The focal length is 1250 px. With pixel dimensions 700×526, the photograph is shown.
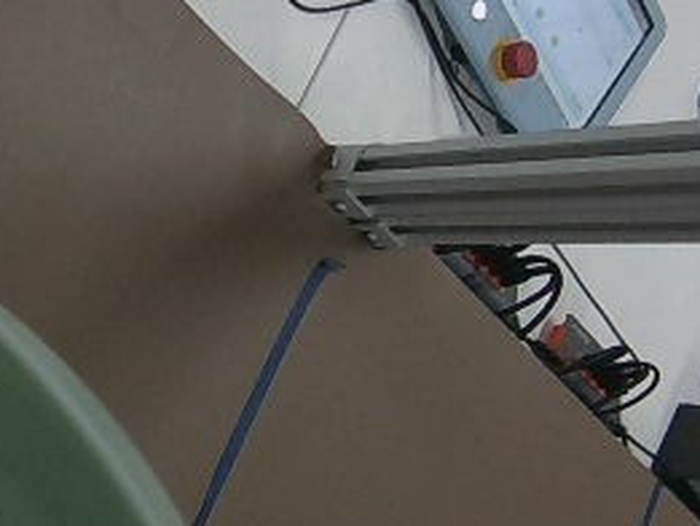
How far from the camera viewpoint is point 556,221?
2.076 ft

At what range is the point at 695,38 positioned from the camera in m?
1.217

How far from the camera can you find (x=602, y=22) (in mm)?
1052

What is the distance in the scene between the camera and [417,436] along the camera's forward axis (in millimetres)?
785

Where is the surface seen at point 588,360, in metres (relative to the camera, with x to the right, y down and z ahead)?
(0.186, 0.077, 1.018)

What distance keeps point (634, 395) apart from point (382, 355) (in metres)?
0.385

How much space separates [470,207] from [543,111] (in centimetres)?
35.1

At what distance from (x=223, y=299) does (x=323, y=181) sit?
0.307ft

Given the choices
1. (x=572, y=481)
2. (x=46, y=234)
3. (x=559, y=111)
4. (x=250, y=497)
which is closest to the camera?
(x=46, y=234)

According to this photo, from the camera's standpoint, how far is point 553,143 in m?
0.614

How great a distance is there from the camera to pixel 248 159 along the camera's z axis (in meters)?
0.679

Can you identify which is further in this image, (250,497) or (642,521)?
(642,521)

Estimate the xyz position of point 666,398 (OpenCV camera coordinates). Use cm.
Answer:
(28.7, 12.4, 119.1)

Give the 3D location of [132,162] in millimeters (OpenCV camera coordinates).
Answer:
(-110, -51, 625)

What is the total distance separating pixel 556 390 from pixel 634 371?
0.172 meters

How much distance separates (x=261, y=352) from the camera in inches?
27.13

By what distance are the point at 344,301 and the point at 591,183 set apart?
189mm

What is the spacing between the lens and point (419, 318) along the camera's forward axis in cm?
78.2

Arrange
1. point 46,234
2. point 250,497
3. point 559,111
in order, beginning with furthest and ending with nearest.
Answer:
point 559,111
point 250,497
point 46,234

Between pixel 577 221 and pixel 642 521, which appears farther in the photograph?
pixel 642 521

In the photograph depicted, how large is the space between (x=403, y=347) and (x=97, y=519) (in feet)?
1.928

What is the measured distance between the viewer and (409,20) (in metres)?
0.926
